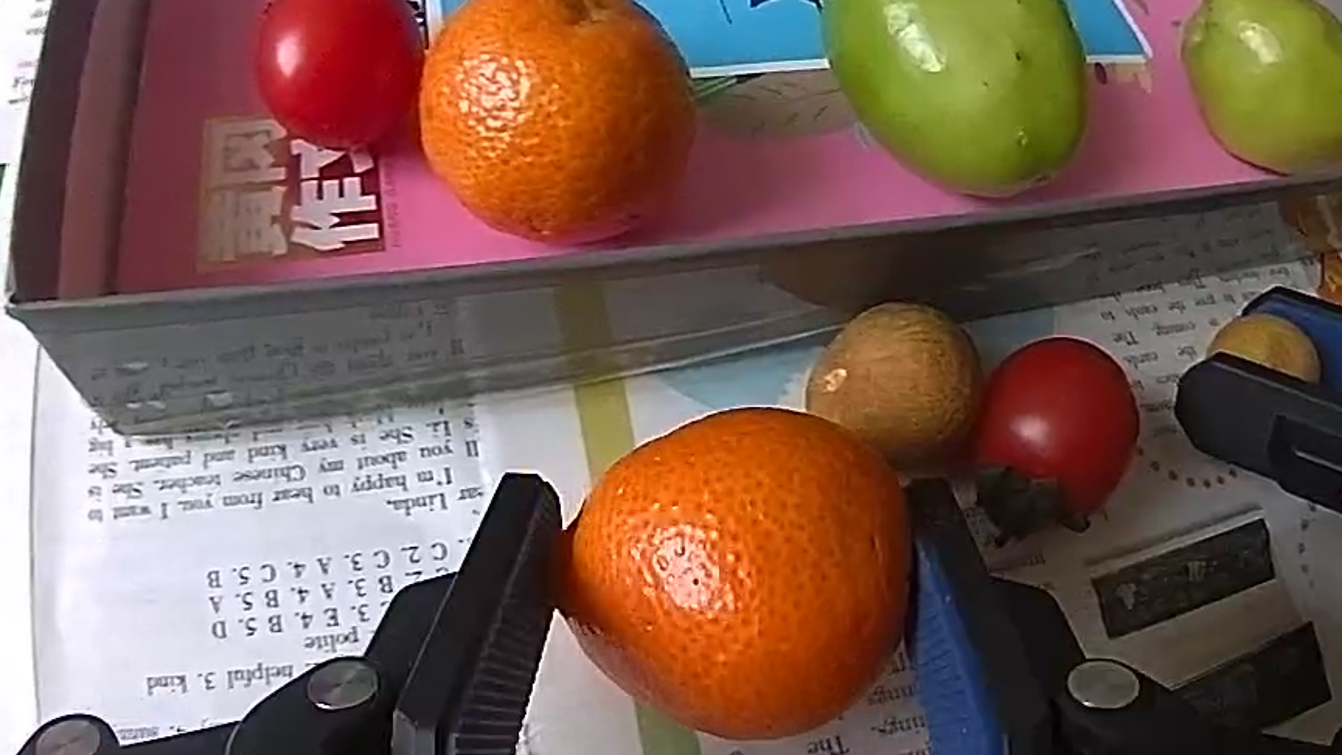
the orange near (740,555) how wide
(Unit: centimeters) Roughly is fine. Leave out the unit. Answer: 4
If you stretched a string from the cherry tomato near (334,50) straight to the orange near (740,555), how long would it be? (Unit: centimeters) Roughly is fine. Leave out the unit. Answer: 10
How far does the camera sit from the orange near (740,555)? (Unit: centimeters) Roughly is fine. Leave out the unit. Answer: 10
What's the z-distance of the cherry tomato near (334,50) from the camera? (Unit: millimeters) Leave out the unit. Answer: 136
